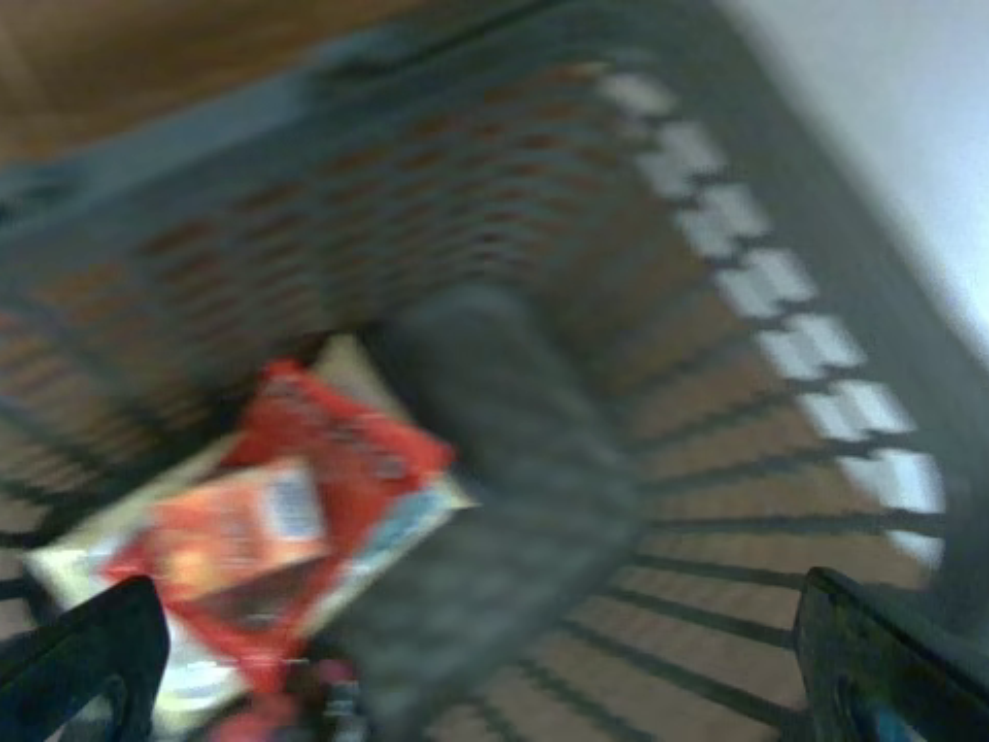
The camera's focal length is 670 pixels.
Need to know: does aligning with the red snack packet @ (376, 460) require a leftward move of the jaws? Write 1 for yes and 0 for no.
Answer: 1
Hey, is the hand aimed at the grey basket @ (528, 194) to within about 1 cm? Write 1 for yes and 0 for no.
Answer: 0
Would the hand remain short of the grey basket @ (528, 194) following a 17 cm forward move along its axis? Write 1 for yes and 0 for no.
Answer: 1
The red snack packet @ (376, 460) — how far ahead of the fingertips along the approach axis (centimetres)? Use a full sentence.
Answer: Depth-wise, along the approach, the red snack packet @ (376, 460) lies in front of the fingers by 25.2 cm.
